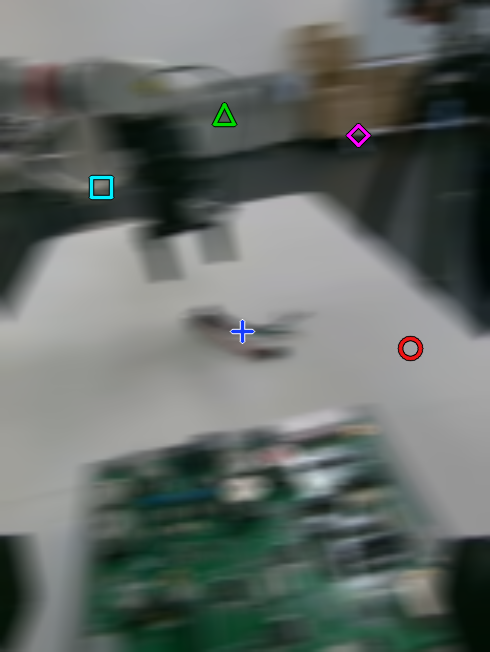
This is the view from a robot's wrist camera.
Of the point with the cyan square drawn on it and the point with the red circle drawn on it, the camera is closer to the point with the red circle drawn on it.
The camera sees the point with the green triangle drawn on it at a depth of 5004 millimetres.
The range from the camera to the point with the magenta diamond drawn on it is 4811 millimetres.
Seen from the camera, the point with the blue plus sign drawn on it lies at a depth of 707 millimetres.
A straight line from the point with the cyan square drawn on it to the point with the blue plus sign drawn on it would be 2649 millimetres long.
